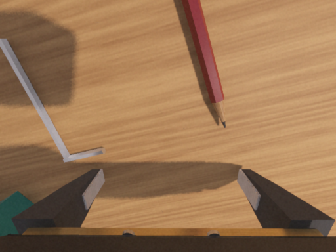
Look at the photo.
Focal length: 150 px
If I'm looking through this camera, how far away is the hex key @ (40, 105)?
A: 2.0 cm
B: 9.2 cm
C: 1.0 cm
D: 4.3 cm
B

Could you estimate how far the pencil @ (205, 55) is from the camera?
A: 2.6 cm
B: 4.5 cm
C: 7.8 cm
C

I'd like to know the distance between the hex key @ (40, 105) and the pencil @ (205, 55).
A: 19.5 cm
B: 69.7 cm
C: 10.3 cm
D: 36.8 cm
C

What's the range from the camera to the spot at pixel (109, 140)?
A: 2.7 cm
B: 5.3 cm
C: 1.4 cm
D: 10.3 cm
D

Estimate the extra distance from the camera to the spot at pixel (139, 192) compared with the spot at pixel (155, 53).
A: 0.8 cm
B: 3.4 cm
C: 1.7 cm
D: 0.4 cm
B

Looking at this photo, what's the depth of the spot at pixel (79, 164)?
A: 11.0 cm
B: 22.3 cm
A

